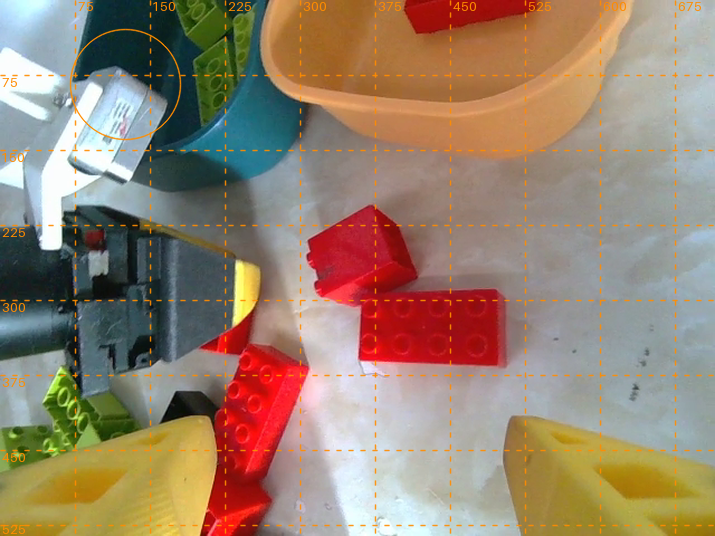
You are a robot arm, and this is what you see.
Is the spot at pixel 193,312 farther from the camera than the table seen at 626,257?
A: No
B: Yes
B: Yes
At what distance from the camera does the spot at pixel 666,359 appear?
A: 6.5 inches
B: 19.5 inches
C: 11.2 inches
A: 6.5 inches
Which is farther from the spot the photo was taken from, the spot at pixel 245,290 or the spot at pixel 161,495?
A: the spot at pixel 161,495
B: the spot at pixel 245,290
B: the spot at pixel 245,290
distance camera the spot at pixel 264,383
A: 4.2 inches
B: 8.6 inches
B: 8.6 inches
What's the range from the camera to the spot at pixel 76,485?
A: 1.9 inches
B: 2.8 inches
B: 2.8 inches
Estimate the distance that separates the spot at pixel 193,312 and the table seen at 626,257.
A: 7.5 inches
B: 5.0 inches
A: 7.5 inches
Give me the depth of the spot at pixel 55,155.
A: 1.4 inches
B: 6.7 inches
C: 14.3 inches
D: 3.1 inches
B: 6.7 inches
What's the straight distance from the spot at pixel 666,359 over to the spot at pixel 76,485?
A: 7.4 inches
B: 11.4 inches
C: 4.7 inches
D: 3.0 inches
A: 7.4 inches
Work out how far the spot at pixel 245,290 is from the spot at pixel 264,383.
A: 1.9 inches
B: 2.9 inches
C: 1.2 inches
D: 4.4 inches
A: 1.9 inches
